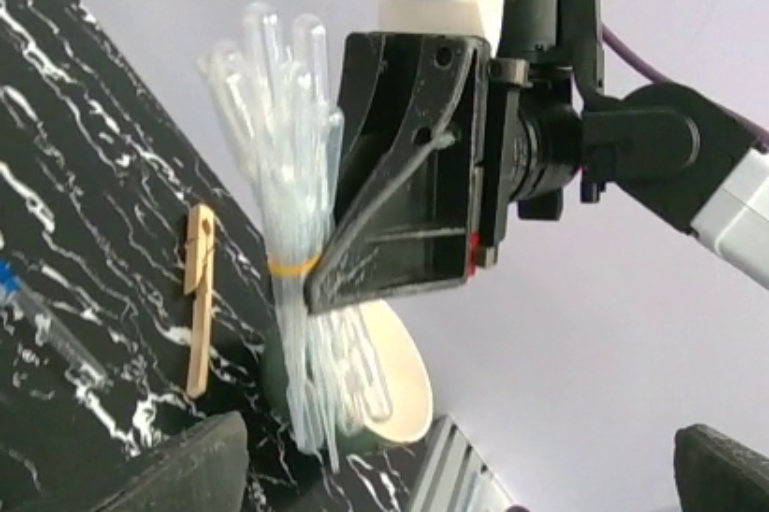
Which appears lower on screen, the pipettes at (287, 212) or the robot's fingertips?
The robot's fingertips.
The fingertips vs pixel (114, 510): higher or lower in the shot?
Higher.
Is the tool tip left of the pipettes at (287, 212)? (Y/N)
N
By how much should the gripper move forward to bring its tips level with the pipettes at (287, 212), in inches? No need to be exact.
Approx. 4 inches.
